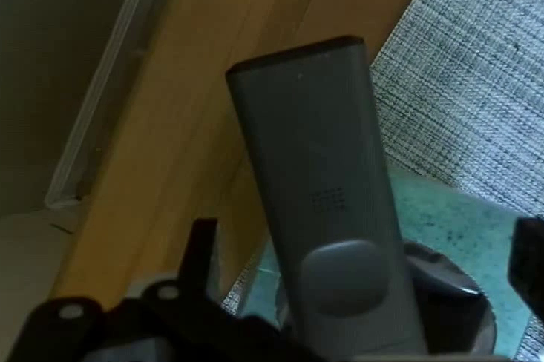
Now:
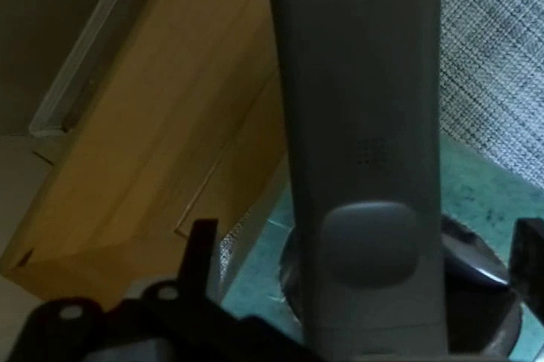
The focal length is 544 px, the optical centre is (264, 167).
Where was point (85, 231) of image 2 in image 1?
[107, 297]
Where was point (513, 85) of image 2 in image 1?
[473, 107]
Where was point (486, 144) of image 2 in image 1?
[459, 163]
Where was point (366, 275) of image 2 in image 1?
[346, 306]
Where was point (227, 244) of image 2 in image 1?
[237, 290]
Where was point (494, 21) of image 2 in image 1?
[446, 53]
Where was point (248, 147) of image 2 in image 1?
[244, 198]
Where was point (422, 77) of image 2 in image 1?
[363, 132]
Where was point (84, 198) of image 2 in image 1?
[103, 267]
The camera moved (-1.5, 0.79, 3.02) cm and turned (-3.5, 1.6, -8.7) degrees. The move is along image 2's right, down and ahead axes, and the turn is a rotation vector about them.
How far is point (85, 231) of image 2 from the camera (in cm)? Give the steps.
Match in image 1: (107, 297)
Lens distortion: small
With the camera's turn undone = (107, 297) rotated by (3.5, -1.6, 8.7) degrees = (77, 237)
Shift in x = 77 - 85 = -8 px, too small to triangulate
Estimated depth ≈ 33.3 cm
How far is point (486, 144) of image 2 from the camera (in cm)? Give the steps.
Match in image 1: (459, 163)
Lens distortion: small
With the camera's turn undone = (459, 163) rotated by (3.5, -1.6, 8.7) degrees = (443, 158)
Shift in x = 443 - 486 = -43 px
Pixels from centre = 443 - 264 = 179 px
Depth = (focal length * move right - pixels from centre * move ahead) / shift = (544 * (-1.5) - 179 * 3.02) / (-43) = (-816 - 540.58) / (-43) = -1356.58 / (-43) = 31.5 cm
